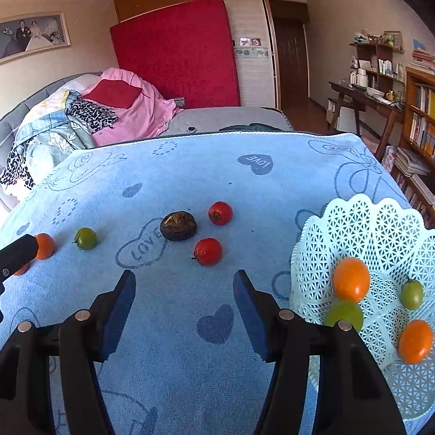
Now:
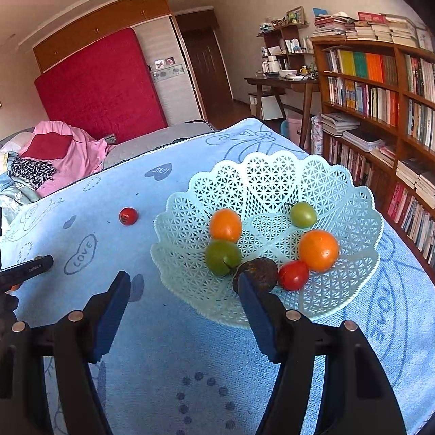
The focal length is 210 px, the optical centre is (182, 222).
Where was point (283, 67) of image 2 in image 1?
[370, 85]
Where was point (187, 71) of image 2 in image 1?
[271, 57]
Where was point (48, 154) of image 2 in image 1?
[112, 101]
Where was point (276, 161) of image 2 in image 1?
[406, 218]
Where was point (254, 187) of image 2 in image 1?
[377, 236]
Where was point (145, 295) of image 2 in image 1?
[233, 339]
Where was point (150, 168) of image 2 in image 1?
[243, 153]
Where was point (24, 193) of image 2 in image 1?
[78, 135]
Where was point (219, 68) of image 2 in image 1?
[301, 63]
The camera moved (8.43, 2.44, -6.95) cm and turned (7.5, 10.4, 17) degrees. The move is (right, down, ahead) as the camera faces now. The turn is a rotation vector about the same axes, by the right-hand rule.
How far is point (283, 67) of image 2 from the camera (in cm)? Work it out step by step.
Same point in image 1: (370, 85)
Lens distortion: too large to triangulate
Depth ≈ 160.5 cm
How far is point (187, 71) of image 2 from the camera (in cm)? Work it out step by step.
Same point in image 1: (271, 57)
Lens distortion: too large to triangulate
Depth ≈ 267.4 cm
